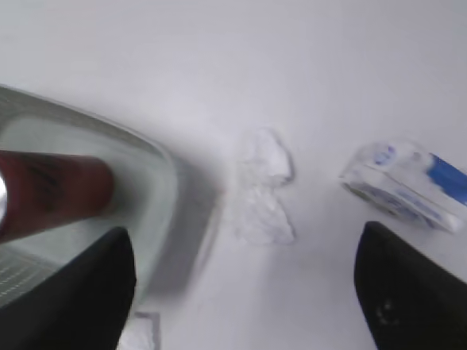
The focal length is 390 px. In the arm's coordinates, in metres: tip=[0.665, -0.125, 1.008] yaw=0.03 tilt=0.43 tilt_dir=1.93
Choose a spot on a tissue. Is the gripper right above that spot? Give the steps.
Tissue: at (263, 190)
Spot straight below the gripper: (278, 200)
Gap right in the image ≈ -0.013 m
Gap up in the image ≈ 0.009 m
Image right, in the arm's axes = (cos(yaw), sin(yaw)) = (cos(0.03), sin(0.03)) = (1.000, 0.030)
Image up, in the arm's axes = (-sin(yaw), cos(yaw)) = (-0.030, 1.000)
Move = gap right × image right + gap up × image up = -0.013 × (1.000, 0.030) + 0.009 × (-0.030, 1.000) = (-0.013, 0.009) m
Target = tip + move = (0.665, -0.125) + (-0.013, 0.009) = (0.652, -0.116) m
Distance to move = √((-0.013)² + 0.009²) = 0.016 m
Lined up (within 0.02 m)? 0.016 < 0.02, so yes
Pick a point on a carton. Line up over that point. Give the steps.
Carton: at (415, 186)
Spot straight below the gripper: (278, 200)
Gap right in the image ≈ 0.087 m
Gap up in the image ≈ 0.016 m
Image right, in the arm's axes = (cos(yaw), sin(yaw)) = (cos(0.03), sin(0.03)) = (1.000, 0.030)
Image up, in the arm's axes = (-sin(yaw), cos(yaw)) = (-0.030, 1.000)
Move = gap right × image right + gap up × image up = 0.087 × (1.000, 0.030) + 0.016 × (-0.030, 1.000) = (0.087, 0.019) m
Target = tip + move = (0.665, -0.125) + (0.087, 0.019) = (0.752, -0.106) m
Distance to move = √(0.087² + 0.019²) = 0.089 m
Lined up to begin with (within 0.02 m)? 0.089 ≥ 0.02, so no
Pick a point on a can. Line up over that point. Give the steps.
Can: at (50, 195)
Spot straight below the gripper: (278, 200)
Gap right in the image ≈ -0.137 m
Gap up in the image ≈ 0.011 m
Image right, in the arm's axes = (cos(yaw), sin(yaw)) = (cos(0.03), sin(0.03)) = (1.000, 0.030)
Image up, in the arm's axes = (-sin(yaw), cos(yaw)) = (-0.030, 1.000)
Move = gap right × image right + gap up × image up = -0.137 × (1.000, 0.030) + 0.011 × (-0.030, 1.000) = (-0.137, 0.007) m
Target = tip + move = (0.665, -0.125) + (-0.137, 0.007) = (0.528, -0.118) m
Distance to move = √((-0.137)² + 0.007²) = 0.137 m
Lined up to begin with (within 0.02 m)? 0.137 ≥ 0.02, so no
